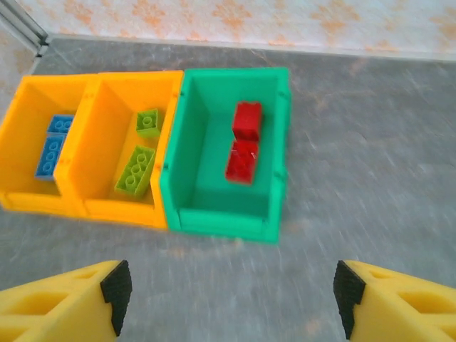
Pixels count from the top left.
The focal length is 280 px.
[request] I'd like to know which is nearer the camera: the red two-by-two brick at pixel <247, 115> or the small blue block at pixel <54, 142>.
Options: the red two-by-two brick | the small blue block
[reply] the red two-by-two brick
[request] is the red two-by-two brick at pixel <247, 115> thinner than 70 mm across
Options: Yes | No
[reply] Yes
